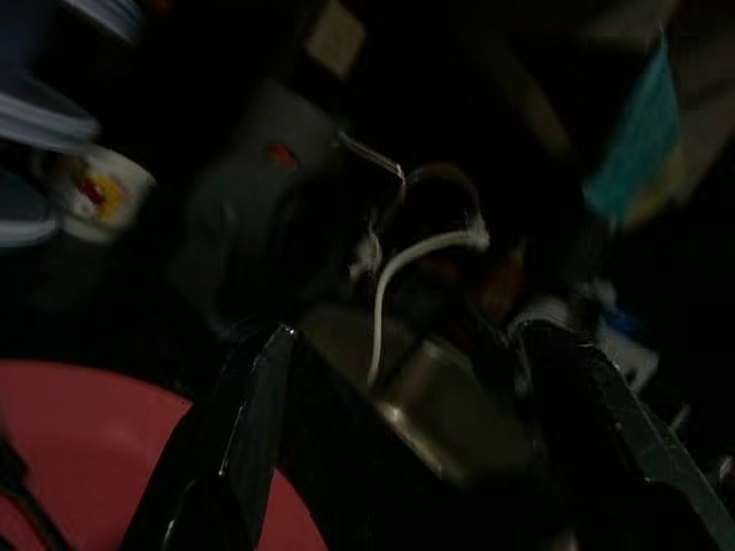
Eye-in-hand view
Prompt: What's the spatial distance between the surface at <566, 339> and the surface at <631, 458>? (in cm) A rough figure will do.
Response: 3 centimeters.

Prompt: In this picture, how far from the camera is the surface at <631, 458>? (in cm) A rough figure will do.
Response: 6 centimeters.

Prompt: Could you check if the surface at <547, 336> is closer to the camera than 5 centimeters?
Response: No.

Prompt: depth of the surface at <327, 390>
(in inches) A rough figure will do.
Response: 17 inches.

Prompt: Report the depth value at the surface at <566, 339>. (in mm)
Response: 93 millimeters.

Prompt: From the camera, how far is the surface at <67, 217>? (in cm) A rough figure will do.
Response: 45 centimeters.

